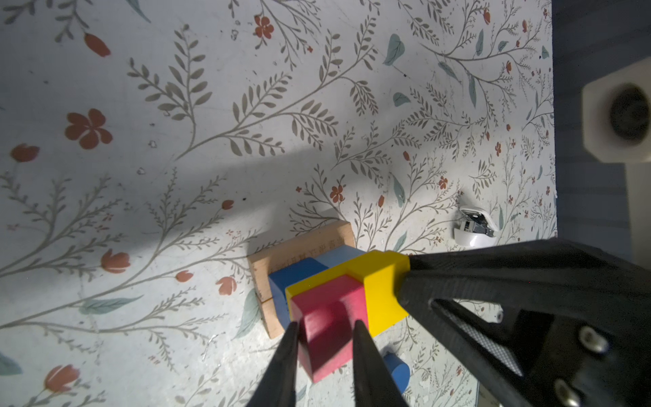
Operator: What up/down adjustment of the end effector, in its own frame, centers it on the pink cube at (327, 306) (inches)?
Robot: In the wrist view, the vertical jog that puts the tool tip in line with the pink cube at (327, 306) is 0.5in up.
